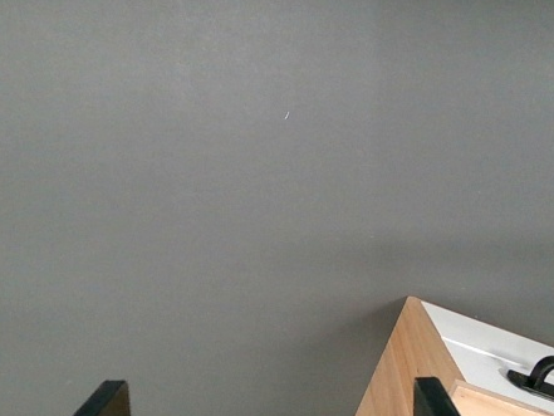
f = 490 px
Kindly provide the distance between the surface at 63,191 and the surface at 210,107.
A) 20.2 cm
B) 28.4 cm
A)

The surface at 205,400 is how far from the camera?
A) 30.5 cm
B) 15.0 cm
C) 61.7 cm
C)

Between the surface at 40,255 and the surface at 207,135, what's the distance?
A) 25.4 cm
B) 51.8 cm
C) 12.5 cm
D) 105.5 cm
A)

Tell me how far into the scene the surface at 181,133 sits, measured from the camera.
A) 28.7 cm
B) 40.2 cm
C) 20.4 cm
D) 56.4 cm
D)

I want to know how far the surface at 207,135 is from the camera.
A) 118.1 cm
B) 56.1 cm
C) 26.7 cm
D) 248.6 cm
B)

